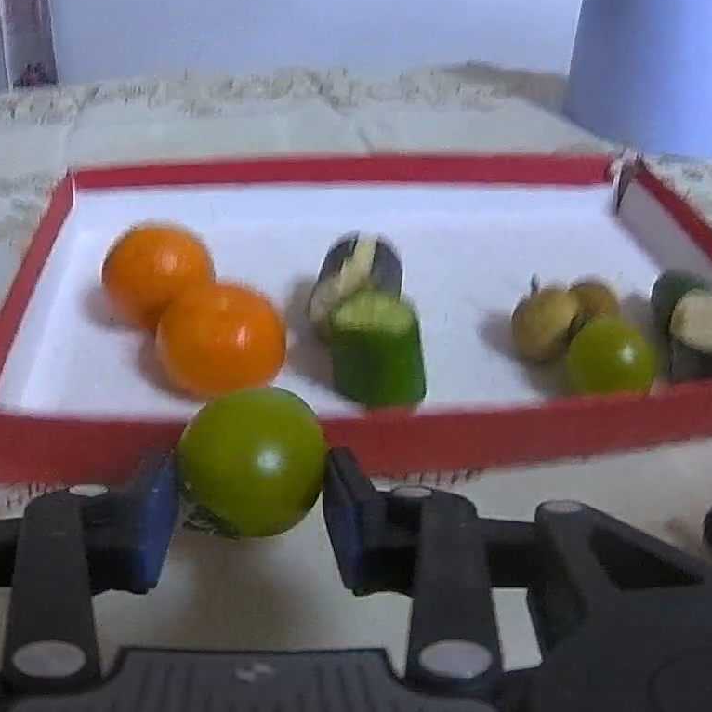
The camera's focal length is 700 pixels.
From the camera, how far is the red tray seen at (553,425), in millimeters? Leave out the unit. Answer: 202
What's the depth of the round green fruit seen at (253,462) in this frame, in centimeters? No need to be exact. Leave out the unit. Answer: 14
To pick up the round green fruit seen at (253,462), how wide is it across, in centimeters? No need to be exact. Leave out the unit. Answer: 3
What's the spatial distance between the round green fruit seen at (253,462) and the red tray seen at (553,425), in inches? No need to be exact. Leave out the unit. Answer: 4
